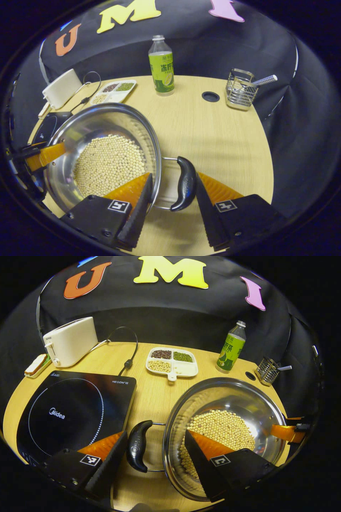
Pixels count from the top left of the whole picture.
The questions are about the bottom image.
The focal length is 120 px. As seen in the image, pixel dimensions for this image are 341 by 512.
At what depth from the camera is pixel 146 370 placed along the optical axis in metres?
0.310

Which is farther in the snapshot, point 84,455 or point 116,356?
point 116,356

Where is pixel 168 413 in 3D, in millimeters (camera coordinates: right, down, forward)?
(-3, 66, 217)

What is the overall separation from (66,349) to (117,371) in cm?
20.4

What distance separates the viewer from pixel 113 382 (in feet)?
0.644

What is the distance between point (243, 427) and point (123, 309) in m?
0.625

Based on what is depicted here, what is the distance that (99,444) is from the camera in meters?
0.089

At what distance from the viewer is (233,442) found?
0.167 m

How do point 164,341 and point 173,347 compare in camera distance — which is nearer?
point 173,347

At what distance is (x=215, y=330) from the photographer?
463 millimetres

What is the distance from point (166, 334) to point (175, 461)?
526 mm

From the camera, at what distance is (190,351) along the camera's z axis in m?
0.425

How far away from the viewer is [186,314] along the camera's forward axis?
41.1 cm

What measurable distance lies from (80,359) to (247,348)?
78.9 cm

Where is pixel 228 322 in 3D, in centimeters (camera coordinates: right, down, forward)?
(29.0, -33.6, 42.2)

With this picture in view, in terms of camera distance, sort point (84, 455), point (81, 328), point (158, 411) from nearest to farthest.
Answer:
1. point (84, 455)
2. point (158, 411)
3. point (81, 328)

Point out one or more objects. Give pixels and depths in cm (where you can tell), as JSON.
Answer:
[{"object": "white toaster", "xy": [70, 341], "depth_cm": 22.5}, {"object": "wire utensil holder", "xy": [267, 371]}, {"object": "black cloth wall", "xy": [164, 320], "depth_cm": 42.9}, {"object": "induction cooktop", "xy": [74, 412], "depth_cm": 13.0}, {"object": "green bottle", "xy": [230, 349], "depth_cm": 28.6}, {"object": "rounded wooden table", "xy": [153, 394], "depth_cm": 24.8}]

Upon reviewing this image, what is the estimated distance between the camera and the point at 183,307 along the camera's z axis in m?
0.384
